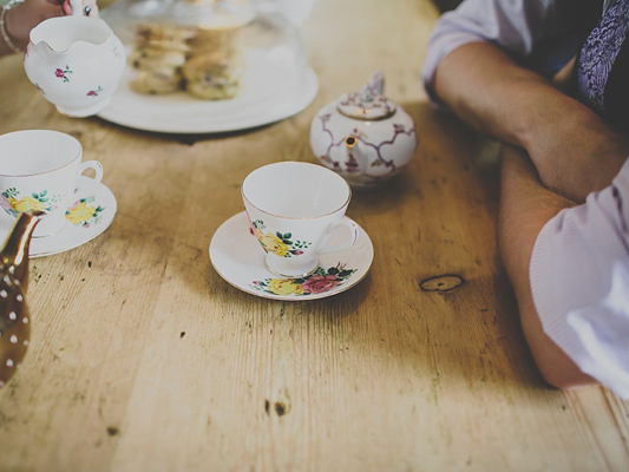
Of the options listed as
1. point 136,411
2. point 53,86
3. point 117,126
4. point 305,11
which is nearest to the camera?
point 136,411

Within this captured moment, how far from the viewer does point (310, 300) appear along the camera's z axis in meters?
0.56

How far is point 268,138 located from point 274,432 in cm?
55

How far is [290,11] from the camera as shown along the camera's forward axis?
3.82 ft

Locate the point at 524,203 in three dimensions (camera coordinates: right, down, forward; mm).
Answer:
(250, -39, 622)

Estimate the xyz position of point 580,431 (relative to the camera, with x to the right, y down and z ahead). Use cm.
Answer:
(23, 17, 46)

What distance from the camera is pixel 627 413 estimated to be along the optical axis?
48 cm

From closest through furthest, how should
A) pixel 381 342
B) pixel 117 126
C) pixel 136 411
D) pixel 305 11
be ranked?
pixel 136 411
pixel 381 342
pixel 117 126
pixel 305 11

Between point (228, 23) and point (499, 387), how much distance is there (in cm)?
82

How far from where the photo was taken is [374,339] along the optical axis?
52cm

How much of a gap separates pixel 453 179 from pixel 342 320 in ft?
1.16

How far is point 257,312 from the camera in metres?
0.55

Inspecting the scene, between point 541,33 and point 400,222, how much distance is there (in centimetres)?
47

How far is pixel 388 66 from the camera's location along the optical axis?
1166mm

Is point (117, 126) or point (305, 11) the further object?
point (305, 11)

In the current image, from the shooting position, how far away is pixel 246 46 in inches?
39.0

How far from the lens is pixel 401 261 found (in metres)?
0.63

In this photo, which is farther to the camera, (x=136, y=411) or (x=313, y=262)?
(x=313, y=262)

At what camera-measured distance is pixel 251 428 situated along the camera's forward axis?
0.43 m

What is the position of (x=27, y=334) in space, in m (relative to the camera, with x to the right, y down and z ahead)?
(-0.25, 0.08, 0.44)

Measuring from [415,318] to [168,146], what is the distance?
1.62ft

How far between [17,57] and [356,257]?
0.91m

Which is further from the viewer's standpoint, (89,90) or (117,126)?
(117,126)
